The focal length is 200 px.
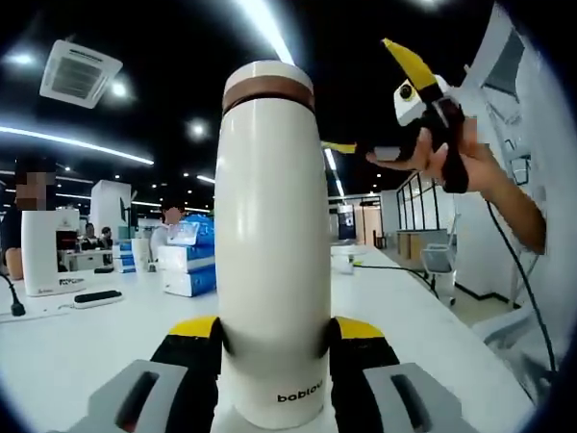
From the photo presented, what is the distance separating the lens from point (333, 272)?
58.7 centimetres

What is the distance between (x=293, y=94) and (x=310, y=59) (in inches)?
97.06

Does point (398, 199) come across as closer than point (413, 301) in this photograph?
No

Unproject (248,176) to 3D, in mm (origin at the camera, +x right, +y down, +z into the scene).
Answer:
(-17, -17, 87)

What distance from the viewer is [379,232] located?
5.794 metres

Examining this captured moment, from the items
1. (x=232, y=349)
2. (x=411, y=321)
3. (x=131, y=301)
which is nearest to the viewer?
(x=232, y=349)

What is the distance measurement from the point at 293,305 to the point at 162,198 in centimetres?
654.0

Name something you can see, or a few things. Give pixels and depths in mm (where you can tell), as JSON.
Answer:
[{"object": "cup lid", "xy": [267, 87], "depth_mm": 92}, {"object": "water cup", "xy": [270, 245]}, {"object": "counter", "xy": [83, 342]}]

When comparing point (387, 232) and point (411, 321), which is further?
point (387, 232)

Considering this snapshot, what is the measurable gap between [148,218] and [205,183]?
222.9 cm

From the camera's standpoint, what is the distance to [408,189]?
5.528 m

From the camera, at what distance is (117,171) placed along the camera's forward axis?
159.47 inches

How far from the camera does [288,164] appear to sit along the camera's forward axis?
0.289ft

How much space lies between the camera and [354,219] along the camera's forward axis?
5776 mm

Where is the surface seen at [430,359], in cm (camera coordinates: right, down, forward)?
(13.2, 12.9, 11.7)

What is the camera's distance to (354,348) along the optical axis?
0.068 m

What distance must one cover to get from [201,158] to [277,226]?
4855mm

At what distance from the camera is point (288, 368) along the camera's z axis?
0.077 metres
